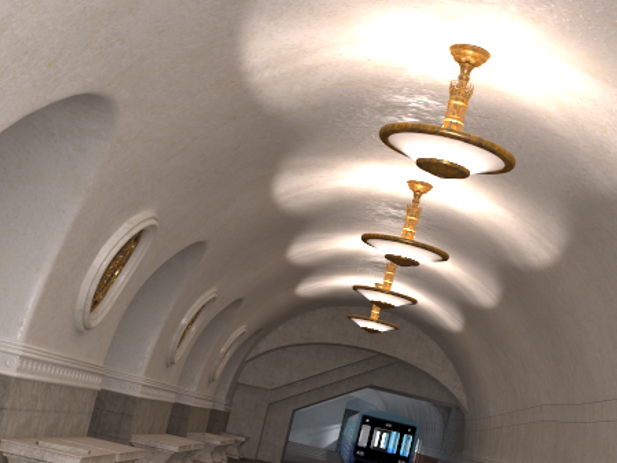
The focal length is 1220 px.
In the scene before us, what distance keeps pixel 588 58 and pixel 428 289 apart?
13.6 meters

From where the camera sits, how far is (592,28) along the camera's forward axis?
770 centimetres

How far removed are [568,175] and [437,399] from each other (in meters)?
19.8

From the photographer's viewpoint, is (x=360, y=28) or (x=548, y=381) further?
(x=548, y=381)

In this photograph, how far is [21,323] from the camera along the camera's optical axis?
9331 mm

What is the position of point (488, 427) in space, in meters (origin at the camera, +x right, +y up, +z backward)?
(3.61, -3.95, -24.18)

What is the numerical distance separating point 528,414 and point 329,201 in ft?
20.8

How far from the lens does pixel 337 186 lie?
46.3 feet

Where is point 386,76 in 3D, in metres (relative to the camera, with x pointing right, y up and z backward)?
(0.63, 1.23, -9.83)

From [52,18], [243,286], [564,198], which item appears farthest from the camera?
[243,286]

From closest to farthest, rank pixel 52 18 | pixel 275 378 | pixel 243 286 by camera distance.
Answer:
1. pixel 52 18
2. pixel 243 286
3. pixel 275 378

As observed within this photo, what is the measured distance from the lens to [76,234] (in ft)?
31.3

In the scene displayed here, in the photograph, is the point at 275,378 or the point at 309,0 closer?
the point at 309,0

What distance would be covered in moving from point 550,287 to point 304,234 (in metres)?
3.91

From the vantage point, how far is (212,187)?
39.1 ft

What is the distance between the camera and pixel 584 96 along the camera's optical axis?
29.0 ft

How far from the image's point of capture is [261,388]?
28.9 metres

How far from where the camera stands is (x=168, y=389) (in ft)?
57.3

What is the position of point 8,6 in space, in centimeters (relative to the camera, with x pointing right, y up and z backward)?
(-139, 104, -604)

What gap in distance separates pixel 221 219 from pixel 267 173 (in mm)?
1172

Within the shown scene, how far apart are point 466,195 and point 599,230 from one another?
2483 millimetres

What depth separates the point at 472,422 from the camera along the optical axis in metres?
27.0

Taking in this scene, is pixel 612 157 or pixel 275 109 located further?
pixel 275 109
